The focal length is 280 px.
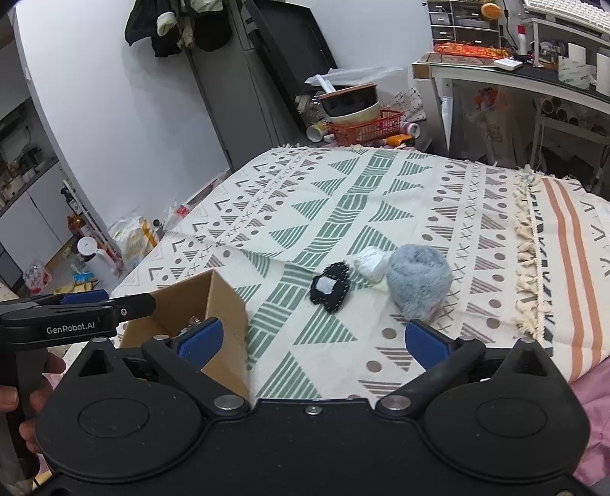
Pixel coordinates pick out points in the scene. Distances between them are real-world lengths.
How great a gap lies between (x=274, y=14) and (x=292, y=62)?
22.7 centimetres

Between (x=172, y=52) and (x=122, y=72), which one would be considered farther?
(x=172, y=52)

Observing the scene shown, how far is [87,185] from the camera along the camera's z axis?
1.058 m

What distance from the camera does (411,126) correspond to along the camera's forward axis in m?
0.724

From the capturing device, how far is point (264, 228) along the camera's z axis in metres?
0.560

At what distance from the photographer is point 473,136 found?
82.5 centimetres

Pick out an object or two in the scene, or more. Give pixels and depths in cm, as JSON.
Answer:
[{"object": "patterned bed", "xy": [342, 198], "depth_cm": 55.3}, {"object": "fluffy grey-blue plush", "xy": [419, 281], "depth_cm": 29.0}]

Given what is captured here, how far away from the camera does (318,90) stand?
810 mm

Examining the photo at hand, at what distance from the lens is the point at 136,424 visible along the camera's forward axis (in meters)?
0.042

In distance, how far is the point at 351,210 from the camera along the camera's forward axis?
0.519 m

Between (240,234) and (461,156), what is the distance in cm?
86.3

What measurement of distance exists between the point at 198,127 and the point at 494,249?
170.1 cm

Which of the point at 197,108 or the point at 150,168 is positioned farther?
the point at 197,108

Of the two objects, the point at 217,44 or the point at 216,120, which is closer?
the point at 217,44

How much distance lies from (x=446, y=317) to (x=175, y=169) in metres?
1.617

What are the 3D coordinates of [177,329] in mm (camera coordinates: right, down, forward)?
(-214, 122, 400)

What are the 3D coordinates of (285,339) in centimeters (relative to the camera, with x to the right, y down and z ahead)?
(-3.5, 11.3, 35.6)

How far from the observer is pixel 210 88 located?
1426 millimetres
